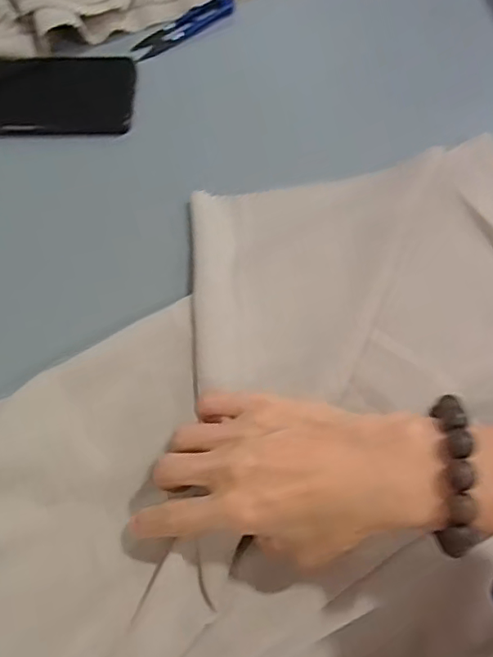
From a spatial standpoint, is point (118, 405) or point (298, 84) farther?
point (298, 84)

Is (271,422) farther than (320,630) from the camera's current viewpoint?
No

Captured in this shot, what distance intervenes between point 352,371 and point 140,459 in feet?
0.525

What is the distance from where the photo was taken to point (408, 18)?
50.5 centimetres

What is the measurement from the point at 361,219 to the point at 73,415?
257mm

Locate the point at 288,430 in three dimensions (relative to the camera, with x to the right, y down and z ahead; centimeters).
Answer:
(2.3, 5.6, 30.5)

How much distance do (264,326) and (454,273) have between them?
14.6 cm

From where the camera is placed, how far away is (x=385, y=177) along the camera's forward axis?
44.5cm

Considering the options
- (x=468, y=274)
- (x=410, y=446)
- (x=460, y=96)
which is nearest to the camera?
(x=410, y=446)

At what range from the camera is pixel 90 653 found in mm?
336

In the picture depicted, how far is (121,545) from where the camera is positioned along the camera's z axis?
36.3 cm

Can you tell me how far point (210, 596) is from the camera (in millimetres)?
339

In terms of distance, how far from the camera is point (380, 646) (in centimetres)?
42.4

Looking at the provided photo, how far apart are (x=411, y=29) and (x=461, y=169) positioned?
0.521ft

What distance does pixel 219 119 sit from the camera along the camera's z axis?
536 mm

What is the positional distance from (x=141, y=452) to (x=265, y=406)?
0.109 metres

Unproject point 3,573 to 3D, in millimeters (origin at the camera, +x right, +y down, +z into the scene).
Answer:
(-157, 159, 358)

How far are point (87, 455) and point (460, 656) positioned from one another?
0.988 ft

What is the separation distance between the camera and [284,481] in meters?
0.290

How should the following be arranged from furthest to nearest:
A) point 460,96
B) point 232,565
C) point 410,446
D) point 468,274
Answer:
point 460,96 > point 468,274 > point 232,565 > point 410,446

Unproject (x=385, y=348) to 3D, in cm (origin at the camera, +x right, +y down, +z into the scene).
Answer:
(9.9, 1.5, 40.0)

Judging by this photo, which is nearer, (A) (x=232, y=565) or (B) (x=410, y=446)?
(B) (x=410, y=446)

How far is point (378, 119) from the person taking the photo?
523mm
